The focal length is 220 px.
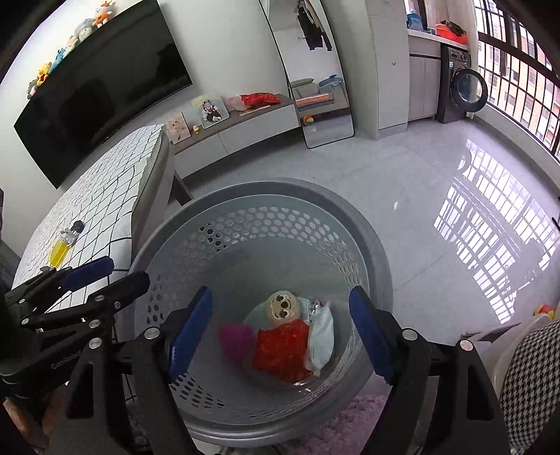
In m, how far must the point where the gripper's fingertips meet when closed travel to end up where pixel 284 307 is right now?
0.253

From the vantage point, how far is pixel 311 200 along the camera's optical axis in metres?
0.219

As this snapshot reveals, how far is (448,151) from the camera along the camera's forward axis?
1.176 m

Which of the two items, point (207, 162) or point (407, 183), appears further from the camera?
point (207, 162)

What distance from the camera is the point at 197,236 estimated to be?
268mm

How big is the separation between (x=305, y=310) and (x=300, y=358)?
0.095 meters

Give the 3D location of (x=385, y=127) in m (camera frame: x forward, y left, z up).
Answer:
(1.320, -0.774, 0.826)

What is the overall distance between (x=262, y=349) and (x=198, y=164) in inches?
52.01

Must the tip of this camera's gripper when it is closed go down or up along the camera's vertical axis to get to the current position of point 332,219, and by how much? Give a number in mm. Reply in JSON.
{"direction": "up", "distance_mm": 56}

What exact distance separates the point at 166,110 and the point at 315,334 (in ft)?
5.082

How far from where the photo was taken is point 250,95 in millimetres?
1194

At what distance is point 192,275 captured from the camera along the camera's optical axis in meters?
0.281

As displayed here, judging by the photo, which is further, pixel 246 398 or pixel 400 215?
pixel 400 215

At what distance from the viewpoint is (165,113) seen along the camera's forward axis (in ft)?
3.707

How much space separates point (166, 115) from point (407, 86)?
173.6 cm

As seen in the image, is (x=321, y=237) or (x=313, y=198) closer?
(x=313, y=198)

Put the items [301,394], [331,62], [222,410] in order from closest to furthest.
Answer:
1. [222,410]
2. [301,394]
3. [331,62]

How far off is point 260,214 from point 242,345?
0.248 m

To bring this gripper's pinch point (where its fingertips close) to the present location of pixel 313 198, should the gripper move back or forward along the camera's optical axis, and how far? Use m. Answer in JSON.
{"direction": "forward", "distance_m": 0.086}

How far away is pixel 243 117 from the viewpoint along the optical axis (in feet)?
3.969

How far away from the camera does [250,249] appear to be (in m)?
0.315

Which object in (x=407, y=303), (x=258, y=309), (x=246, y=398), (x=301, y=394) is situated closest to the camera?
(x=246, y=398)

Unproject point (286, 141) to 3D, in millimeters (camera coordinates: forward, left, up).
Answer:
(1583, -43, 770)

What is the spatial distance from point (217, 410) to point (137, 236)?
0.705 ft

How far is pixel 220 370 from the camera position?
28.2 cm

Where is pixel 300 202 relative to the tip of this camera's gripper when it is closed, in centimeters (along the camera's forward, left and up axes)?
(10.3, -2.0, 7.6)

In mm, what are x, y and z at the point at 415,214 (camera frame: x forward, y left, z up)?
(954, -693, 126)
